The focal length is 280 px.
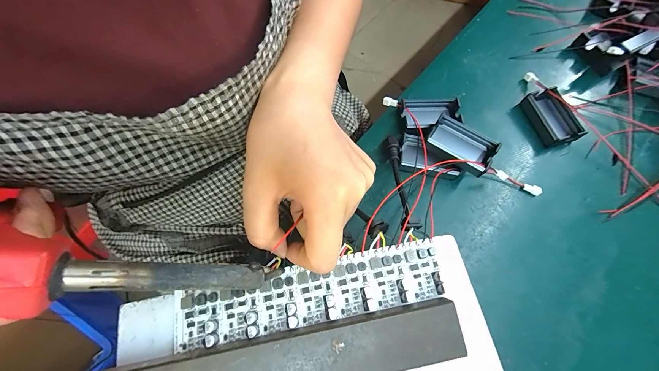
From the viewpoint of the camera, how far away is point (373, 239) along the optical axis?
0.616 feet

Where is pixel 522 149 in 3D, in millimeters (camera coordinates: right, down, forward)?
(178, -33, 258)

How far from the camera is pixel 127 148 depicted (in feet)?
0.549

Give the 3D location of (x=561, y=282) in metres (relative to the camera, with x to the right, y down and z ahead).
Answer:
(0.180, 0.075, 0.216)

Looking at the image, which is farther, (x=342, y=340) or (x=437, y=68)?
(x=437, y=68)

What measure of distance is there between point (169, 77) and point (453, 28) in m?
1.345

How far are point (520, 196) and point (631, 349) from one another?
0.411 ft

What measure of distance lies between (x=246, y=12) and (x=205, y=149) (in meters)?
0.093

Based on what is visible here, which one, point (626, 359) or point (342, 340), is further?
point (626, 359)

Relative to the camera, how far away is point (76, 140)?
0.486 feet

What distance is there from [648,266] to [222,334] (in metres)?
0.320

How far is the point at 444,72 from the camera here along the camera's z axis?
11.24 inches

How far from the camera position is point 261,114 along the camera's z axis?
16.9 cm

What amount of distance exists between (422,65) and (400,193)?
3.841ft

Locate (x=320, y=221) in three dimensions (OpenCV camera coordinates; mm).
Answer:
(-4, 18, 141)

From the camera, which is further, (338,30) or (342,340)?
(338,30)

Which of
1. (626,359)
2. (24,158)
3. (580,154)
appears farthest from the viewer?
(580,154)

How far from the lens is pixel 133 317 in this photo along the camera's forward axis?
0.566ft

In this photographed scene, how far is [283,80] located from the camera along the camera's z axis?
178 millimetres

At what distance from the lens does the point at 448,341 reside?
0.156 m

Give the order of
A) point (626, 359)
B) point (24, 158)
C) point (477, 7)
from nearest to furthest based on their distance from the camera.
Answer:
point (24, 158), point (626, 359), point (477, 7)

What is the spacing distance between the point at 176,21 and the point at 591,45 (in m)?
0.380

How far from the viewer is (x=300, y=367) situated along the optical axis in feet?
0.492
